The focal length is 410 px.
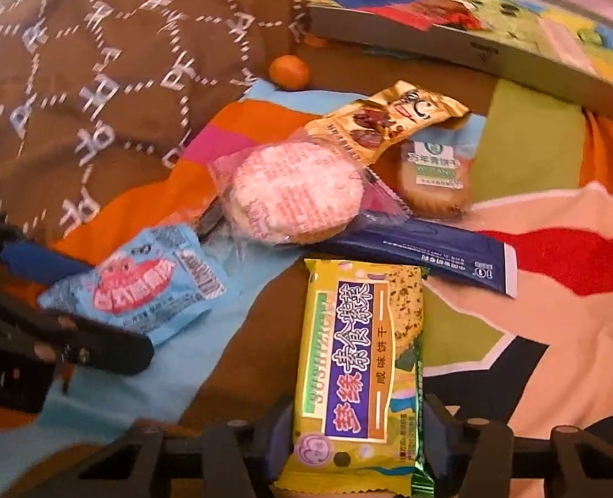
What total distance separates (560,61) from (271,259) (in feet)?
0.874

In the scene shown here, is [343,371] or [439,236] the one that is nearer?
[343,371]

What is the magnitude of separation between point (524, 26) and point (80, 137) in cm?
45.6

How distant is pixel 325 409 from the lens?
0.129 metres

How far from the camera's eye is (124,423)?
0.446 ft

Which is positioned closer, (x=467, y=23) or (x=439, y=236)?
(x=439, y=236)

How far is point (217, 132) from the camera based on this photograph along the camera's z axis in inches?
11.59

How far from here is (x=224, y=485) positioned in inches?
2.49

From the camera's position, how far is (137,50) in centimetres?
30.2

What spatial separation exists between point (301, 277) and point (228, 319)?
0.138 feet

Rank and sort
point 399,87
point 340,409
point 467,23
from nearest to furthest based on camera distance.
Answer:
point 340,409
point 399,87
point 467,23

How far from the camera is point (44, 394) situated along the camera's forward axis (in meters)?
0.090

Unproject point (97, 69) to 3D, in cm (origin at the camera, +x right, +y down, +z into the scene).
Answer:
(-20.0, -17.4, 32.3)

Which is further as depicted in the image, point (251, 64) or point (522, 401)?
point (251, 64)

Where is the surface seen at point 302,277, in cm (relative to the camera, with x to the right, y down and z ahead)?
(-0.2, 1.4, 19.9)

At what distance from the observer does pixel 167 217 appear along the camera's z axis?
0.236m

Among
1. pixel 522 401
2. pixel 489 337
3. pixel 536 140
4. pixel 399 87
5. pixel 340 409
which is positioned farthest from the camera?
pixel 399 87

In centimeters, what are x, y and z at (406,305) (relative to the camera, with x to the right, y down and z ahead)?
(4.2, 2.3, 16.7)

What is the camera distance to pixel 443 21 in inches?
11.96

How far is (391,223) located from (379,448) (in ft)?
0.424

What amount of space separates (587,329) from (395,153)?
0.162m

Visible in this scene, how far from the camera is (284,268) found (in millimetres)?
202
